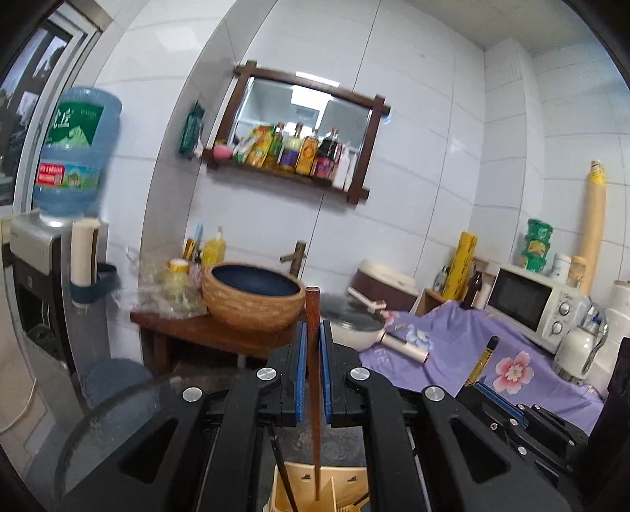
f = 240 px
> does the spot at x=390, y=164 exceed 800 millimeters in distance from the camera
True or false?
True.
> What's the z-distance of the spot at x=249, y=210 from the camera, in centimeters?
104.5 centimeters.
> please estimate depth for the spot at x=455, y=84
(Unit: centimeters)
100.5 centimeters.
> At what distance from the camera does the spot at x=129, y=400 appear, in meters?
0.318 meters.
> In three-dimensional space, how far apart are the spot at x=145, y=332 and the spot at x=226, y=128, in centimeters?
92.4 centimeters.
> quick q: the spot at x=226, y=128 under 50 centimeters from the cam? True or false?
False.
